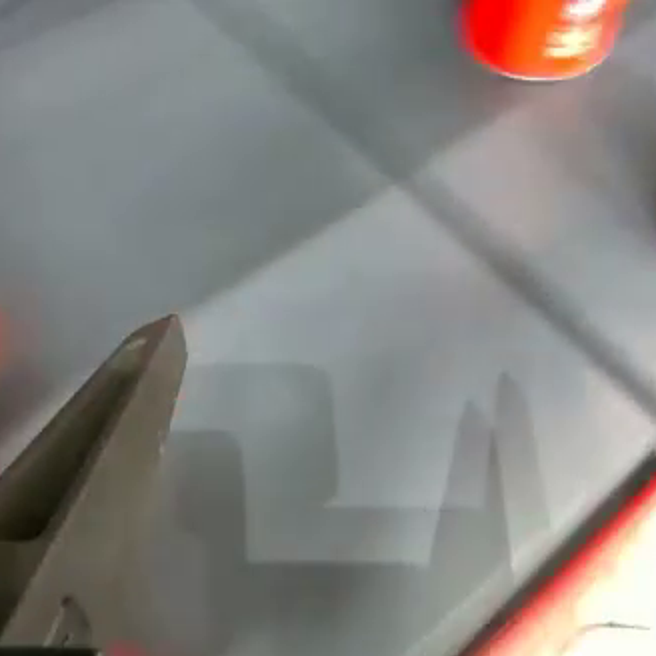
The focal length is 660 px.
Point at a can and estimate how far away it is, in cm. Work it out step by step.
Position in the image: (539, 39)
Edge pixels: (465, 40), (613, 40)
Size in the image = 613 - 465 = 148 px
Physical size ≈ 6.5 cm
Depth = focal length × physical size / size in the image = 660 × 6.5 / 148 = 29.0 cm
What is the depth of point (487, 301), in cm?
23.7
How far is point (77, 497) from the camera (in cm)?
8.1
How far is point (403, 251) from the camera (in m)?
0.244
